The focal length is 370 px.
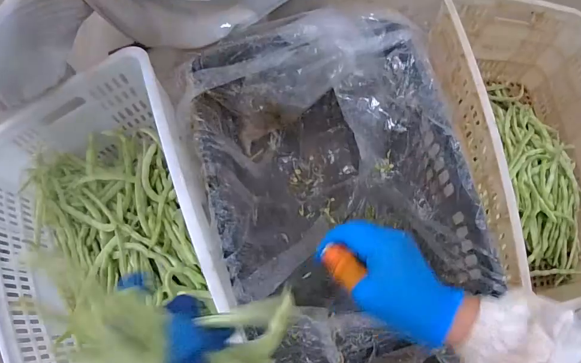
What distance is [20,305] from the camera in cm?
50.7

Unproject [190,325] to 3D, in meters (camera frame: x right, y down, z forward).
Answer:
(-0.068, 0.092, 0.224)

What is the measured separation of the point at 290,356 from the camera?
41.7cm

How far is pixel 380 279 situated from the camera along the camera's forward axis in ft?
0.986

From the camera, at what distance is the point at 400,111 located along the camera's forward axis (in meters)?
0.577

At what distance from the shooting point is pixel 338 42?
550 mm

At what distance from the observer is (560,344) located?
0.226 meters

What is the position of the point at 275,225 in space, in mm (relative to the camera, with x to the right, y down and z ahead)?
(-23, 69, 590)

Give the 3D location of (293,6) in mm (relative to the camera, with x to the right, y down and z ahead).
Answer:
(-2, -367, 714)

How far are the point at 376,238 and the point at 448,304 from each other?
0.085 m

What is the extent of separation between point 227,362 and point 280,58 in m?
0.446

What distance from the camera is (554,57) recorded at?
0.757 metres

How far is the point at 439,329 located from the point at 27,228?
2.515ft

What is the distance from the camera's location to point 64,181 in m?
0.700

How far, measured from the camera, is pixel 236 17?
0.718 m
